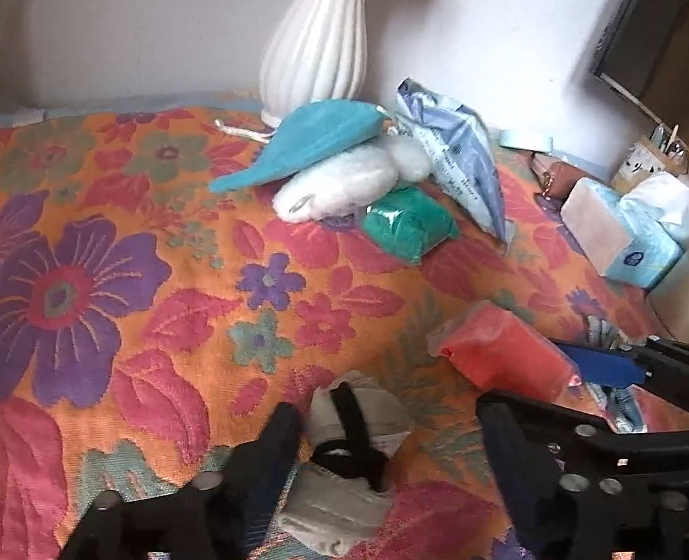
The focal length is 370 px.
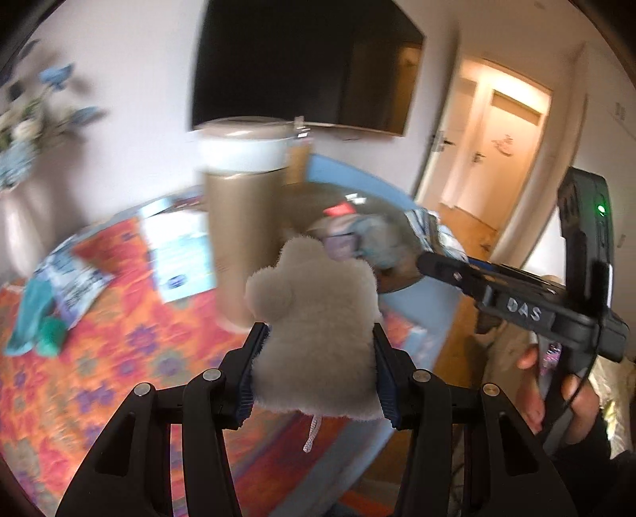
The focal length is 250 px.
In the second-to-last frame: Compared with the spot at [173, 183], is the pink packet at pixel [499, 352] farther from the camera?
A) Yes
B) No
B) No
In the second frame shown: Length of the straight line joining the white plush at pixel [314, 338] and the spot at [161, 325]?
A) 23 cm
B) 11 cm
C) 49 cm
A) 23 cm
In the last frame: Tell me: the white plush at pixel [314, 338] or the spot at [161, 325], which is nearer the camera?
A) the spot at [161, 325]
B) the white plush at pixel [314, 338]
B) the white plush at pixel [314, 338]
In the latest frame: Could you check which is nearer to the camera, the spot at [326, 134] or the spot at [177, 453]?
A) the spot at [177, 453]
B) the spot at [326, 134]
A) the spot at [177, 453]
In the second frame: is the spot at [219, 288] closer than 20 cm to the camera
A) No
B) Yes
A) No
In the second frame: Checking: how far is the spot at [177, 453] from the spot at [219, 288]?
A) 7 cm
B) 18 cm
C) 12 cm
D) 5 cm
B) 18 cm
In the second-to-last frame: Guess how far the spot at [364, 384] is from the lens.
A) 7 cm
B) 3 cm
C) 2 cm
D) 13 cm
D) 13 cm
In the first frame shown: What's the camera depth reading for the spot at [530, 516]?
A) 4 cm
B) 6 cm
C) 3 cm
B) 6 cm
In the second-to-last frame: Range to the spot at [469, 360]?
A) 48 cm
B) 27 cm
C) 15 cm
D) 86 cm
C) 15 cm
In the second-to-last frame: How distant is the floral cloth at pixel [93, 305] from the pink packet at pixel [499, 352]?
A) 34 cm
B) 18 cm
B) 18 cm
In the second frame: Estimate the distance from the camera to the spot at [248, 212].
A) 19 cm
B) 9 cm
A) 19 cm
